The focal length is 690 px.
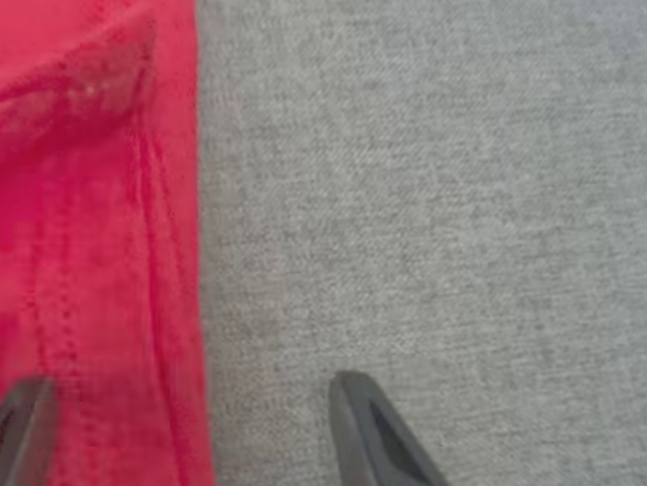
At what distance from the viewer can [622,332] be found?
0.414ft

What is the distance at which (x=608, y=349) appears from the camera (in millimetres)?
124

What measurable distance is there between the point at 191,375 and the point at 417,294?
41mm

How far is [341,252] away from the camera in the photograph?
4.77 inches

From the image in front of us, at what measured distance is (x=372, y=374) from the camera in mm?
114

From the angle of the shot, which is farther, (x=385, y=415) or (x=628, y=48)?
(x=628, y=48)

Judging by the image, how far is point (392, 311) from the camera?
0.12m

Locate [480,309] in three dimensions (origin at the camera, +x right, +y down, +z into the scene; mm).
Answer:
(26, 12, 122)

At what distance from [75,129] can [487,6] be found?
0.08 meters

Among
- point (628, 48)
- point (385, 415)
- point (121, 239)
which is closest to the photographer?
point (385, 415)

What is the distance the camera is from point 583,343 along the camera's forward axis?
4.88 inches

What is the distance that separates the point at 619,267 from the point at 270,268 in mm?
62

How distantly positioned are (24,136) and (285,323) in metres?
0.06

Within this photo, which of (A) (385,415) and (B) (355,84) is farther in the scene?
(B) (355,84)

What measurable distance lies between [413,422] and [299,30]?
0.245ft

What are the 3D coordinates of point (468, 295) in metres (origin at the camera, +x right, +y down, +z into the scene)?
(0.024, 0.009, 0.123)

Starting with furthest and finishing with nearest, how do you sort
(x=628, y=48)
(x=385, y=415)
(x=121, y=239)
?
(x=628, y=48) → (x=121, y=239) → (x=385, y=415)

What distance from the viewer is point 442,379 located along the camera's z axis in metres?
0.12

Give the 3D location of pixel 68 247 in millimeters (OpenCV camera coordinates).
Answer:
(-43, 0, 114)

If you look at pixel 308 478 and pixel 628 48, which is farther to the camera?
pixel 628 48

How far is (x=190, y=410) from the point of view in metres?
0.11

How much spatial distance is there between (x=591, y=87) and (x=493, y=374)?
6.1 cm

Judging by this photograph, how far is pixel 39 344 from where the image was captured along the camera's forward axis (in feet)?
0.35
